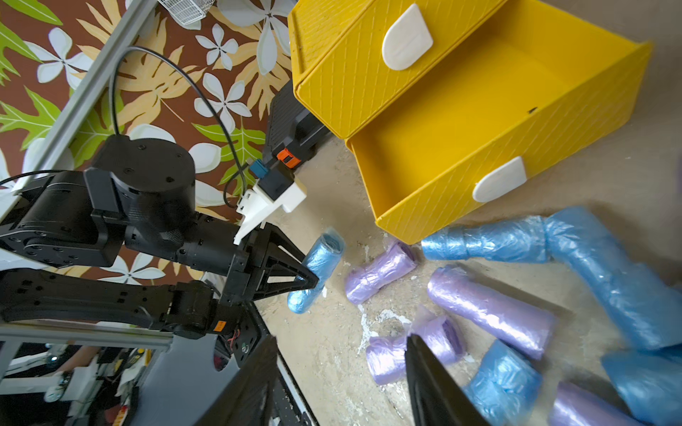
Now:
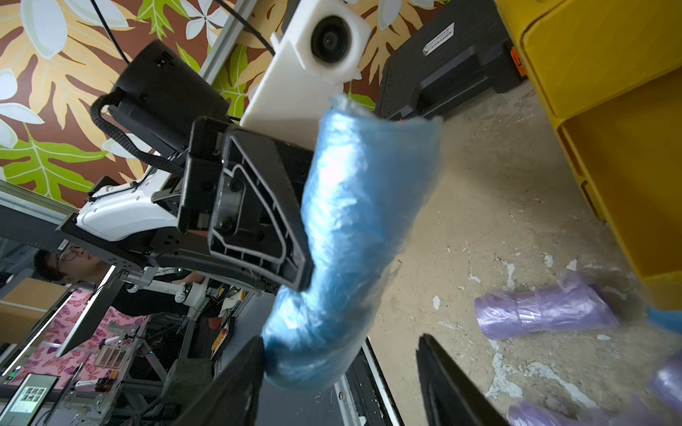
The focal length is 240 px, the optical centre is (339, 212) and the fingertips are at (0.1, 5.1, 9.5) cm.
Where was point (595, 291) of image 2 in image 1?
[399, 247]
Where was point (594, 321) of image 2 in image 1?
[403, 267]
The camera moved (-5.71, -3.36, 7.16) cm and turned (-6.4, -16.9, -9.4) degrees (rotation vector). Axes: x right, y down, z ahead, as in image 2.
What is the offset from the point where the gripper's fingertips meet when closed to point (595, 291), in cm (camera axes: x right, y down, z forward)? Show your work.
Match in image 1: (399, 247)
Lens distortion: small
Corrected for the turn = (399, 247) rotated by (6.4, 16.9, 9.4) degrees = (476, 239)
Parallax in x = 476 - 595 = -119 px
Pixels from centre = 476 - 339 = 137 px
Depth = (focal length * move right - pixels from centre * move ahead) / parallax = (240 * (-5.71) - 137 * 7.16) / (-119) = (-1370.4 - 980.92) / (-119) = -2351.32 / (-119) = 19.8 cm
Right of the camera ≈ 21.2 cm
Down from the camera ≈ 6.1 cm
From the fingertips = (right, down, depth) - fingertips = (21.2, 6.1, 19.8) - (0.1, 5.1, 9.5) = (21.1, 1.0, 10.3) cm
If I closed now, would that point be between the fingertips? no
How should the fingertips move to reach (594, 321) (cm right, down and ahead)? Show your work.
Match in image 1: (403, 267)
Lens distortion: small
Corrected for the turn = (403, 267) rotated by (6.4, 16.9, 9.4) degrees = (476, 261)
Parallax in x = 476 - 594 = -118 px
Pixels from centre = 476 - 339 = 137 px
Depth = (focal length * move right - pixels from centre * move ahead) / parallax = (240 * (-5.71) - 137 * 7.16) / (-118) = (-1370.4 - 980.92) / (-118) = -2351.32 / (-118) = 19.9 cm
Right of the camera ≈ 21.2 cm
Down from the camera ≈ 8.5 cm
From the fingertips = (right, down, depth) - fingertips = (21.2, 8.5, 19.9) - (0.1, 5.1, 9.5) = (21.1, 3.4, 10.4) cm
If I closed now, would that point be between the fingertips? no
